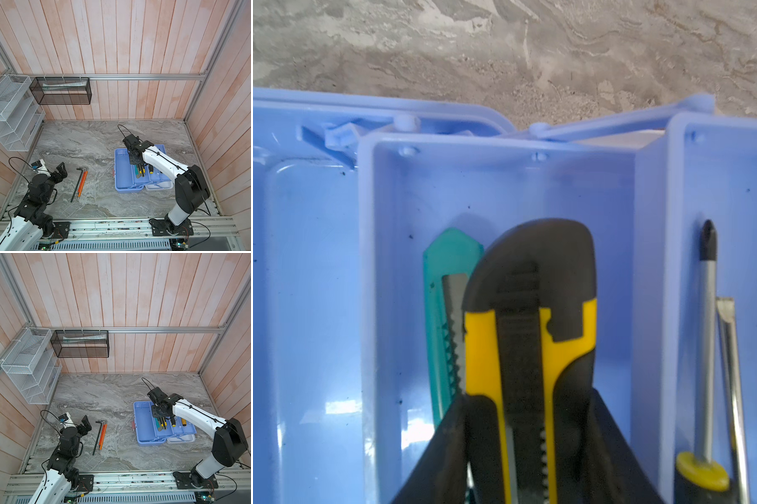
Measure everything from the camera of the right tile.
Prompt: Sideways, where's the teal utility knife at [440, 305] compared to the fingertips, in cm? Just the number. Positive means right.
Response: -2.7

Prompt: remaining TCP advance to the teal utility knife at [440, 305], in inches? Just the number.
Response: 0.9

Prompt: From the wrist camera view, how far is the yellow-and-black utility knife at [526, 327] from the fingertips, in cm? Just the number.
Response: 3.8

